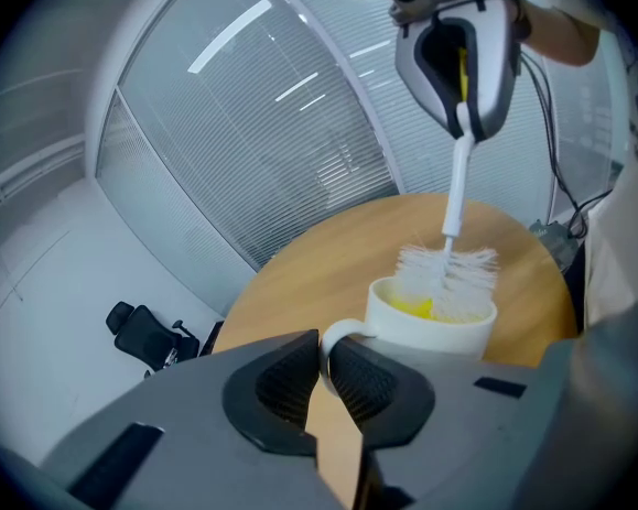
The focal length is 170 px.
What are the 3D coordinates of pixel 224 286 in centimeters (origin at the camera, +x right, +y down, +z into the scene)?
(-87.8, 29.9, 141.2)

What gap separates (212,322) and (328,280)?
2086 mm

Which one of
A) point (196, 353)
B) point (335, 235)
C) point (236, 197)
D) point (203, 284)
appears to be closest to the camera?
point (335, 235)

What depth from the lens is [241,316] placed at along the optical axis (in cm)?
57.1

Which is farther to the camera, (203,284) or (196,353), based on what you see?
(203,284)

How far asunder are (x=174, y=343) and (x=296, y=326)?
1.859 meters

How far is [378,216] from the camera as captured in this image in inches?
23.36

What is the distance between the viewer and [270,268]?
75.9cm

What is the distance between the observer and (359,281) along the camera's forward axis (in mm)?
406

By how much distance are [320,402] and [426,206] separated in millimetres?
598

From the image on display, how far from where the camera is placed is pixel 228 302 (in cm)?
158.2

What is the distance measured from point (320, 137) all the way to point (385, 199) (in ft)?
1.302

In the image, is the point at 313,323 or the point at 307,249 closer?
the point at 313,323

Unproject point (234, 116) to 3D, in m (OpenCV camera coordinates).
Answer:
(-0.400, -0.652, 0.593)

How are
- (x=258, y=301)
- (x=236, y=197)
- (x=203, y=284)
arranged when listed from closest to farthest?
(x=258, y=301)
(x=236, y=197)
(x=203, y=284)

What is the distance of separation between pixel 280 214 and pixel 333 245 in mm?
444

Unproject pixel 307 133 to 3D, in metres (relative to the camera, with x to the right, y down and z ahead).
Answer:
(-0.049, -0.532, 0.632)

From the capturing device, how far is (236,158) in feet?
2.379

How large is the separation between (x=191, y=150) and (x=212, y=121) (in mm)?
220

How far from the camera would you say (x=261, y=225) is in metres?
0.969

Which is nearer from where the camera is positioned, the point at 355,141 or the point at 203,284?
the point at 355,141

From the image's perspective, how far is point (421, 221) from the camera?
1.449 feet

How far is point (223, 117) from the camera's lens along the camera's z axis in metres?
0.595
